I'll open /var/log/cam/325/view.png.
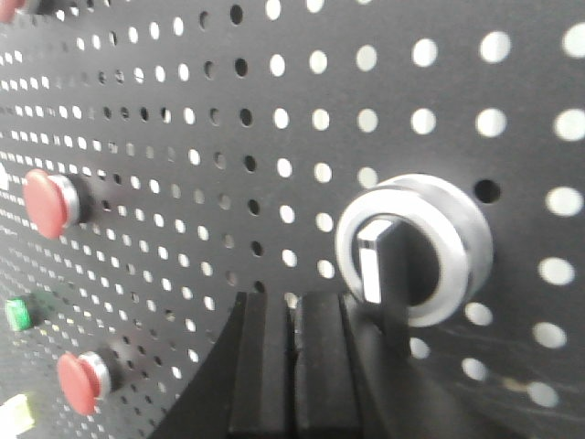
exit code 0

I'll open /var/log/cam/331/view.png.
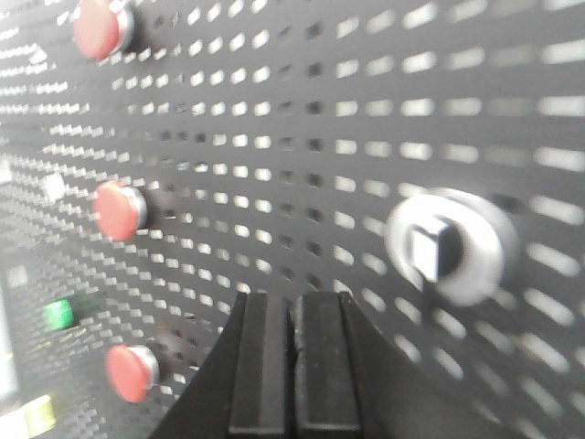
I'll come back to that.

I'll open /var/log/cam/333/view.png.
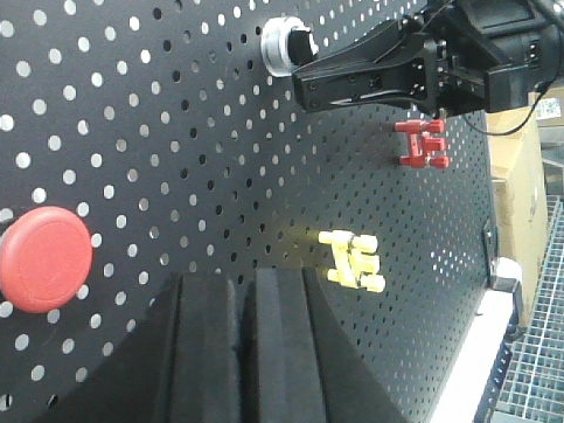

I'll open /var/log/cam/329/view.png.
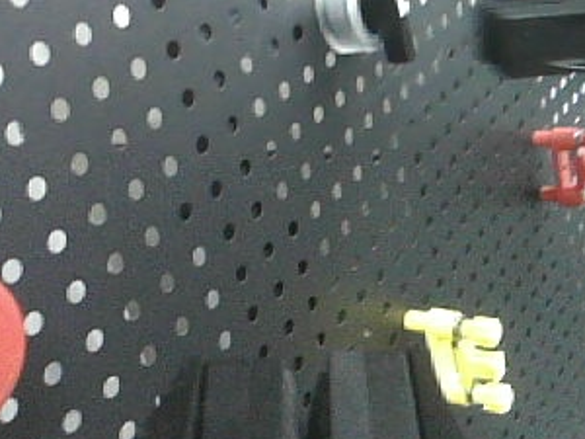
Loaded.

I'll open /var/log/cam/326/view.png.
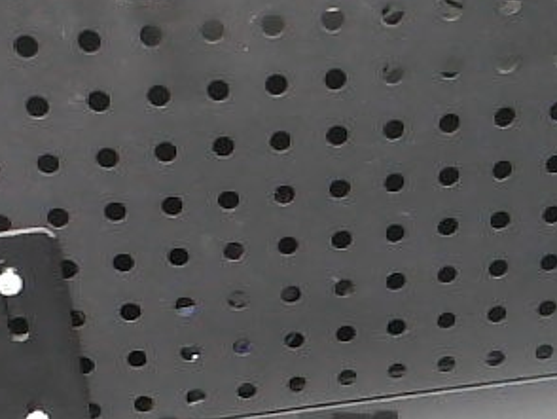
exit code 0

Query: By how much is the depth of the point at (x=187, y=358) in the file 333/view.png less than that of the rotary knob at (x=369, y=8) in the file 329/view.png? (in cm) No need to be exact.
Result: 27
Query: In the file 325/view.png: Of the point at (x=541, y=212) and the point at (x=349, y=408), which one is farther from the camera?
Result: point at (x=541, y=212)
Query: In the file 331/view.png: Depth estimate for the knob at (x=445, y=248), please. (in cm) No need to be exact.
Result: 15
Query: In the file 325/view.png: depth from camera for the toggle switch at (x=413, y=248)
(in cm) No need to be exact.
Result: 11
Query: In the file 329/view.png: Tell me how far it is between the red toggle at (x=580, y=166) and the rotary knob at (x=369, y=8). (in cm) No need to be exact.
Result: 22
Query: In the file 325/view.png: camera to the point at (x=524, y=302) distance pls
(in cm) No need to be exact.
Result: 12
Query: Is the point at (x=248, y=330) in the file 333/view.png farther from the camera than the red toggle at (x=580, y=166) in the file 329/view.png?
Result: no
